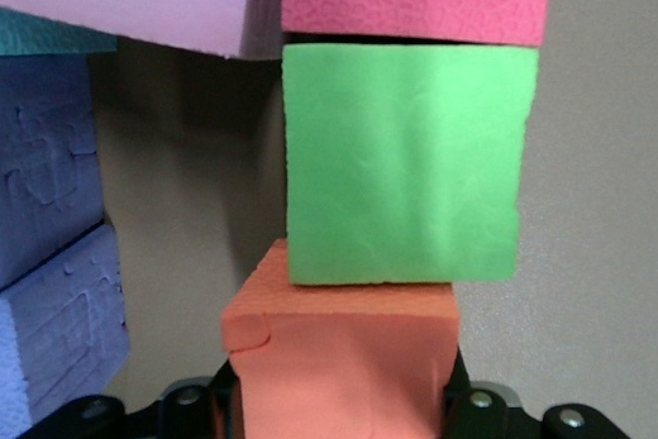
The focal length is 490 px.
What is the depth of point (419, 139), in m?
0.12
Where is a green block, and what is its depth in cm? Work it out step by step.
Location: (405, 134)
Edges: (410, 46), (410, 281)
Size in the image = 281 − 46 = 235 px
Physical size ≈ 5.8 cm
Depth = focal length × physical size / size in the image = 490 × 5.8 / 235 = 12.1 cm
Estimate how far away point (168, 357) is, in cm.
20.1
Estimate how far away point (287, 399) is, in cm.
12.6
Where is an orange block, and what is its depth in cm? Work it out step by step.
Location: (343, 368)
Edges: (232, 361), (453, 361)
Size in the image = 453 − 232 = 221 px
Physical size ≈ 5.6 cm
Depth = focal length × physical size / size in the image = 490 × 5.6 / 221 = 12.4 cm
